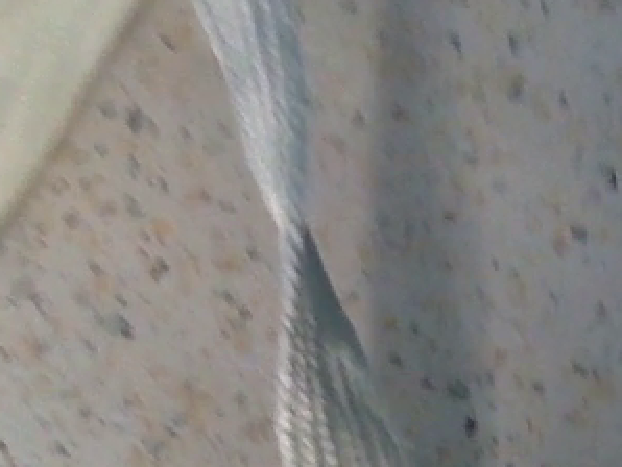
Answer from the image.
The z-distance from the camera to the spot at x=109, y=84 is sixteen centimetres.
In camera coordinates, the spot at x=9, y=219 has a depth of sixteen centimetres.
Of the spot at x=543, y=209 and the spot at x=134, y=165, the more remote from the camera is the spot at x=134, y=165.
